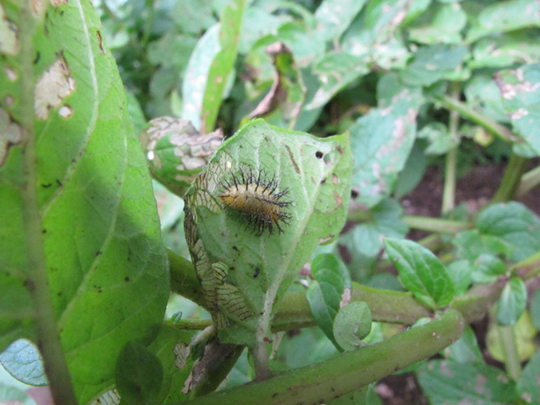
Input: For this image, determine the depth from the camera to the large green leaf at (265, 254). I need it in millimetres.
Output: Roughly 66 millimetres.
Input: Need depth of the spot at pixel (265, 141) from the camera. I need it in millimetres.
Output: It's about 69 millimetres away.
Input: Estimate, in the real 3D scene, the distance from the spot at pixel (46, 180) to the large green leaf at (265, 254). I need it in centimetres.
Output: Just about 2.4 centimetres.
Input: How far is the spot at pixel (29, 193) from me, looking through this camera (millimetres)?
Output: It's about 55 millimetres away.
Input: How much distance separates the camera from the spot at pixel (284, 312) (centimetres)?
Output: Looks like 7.2 centimetres.
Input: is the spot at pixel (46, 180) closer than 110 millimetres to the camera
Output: yes
